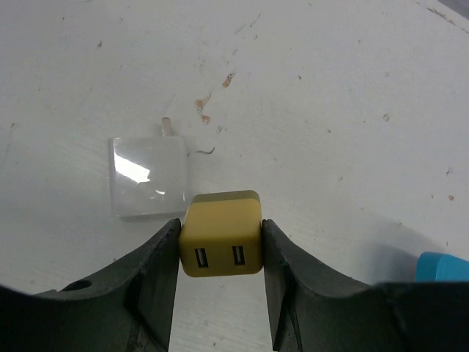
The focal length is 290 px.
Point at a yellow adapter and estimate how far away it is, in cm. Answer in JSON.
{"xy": [220, 232], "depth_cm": 12.9}
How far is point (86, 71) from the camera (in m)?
0.22
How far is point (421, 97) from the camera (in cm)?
29.7
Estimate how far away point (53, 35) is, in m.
0.22
